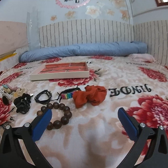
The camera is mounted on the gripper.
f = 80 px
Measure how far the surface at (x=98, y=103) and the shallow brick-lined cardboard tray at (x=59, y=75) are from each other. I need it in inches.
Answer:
9.7
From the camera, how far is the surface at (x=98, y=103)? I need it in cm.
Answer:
21.3
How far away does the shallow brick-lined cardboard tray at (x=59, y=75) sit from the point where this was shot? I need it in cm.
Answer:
37.7
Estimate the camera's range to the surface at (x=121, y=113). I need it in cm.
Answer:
9.7
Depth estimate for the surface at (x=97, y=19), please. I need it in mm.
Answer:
1034
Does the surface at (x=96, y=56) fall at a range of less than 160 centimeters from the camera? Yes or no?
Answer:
Yes
